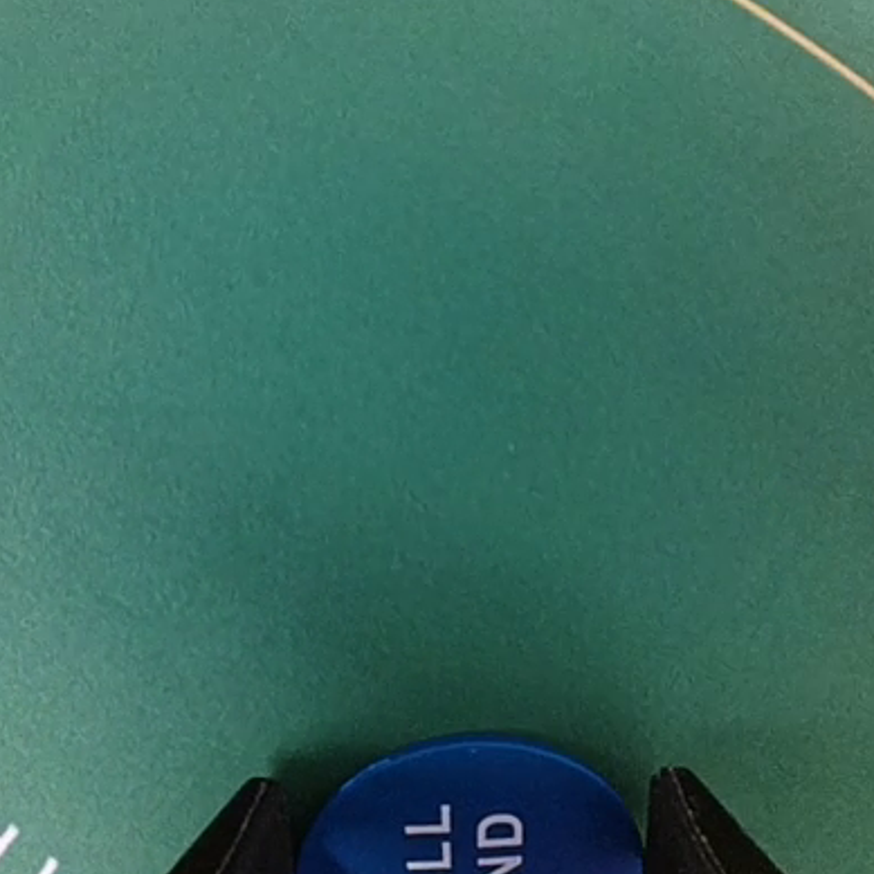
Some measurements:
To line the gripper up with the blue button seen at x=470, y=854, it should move 0 millimeters to the left and 2 millimeters down.
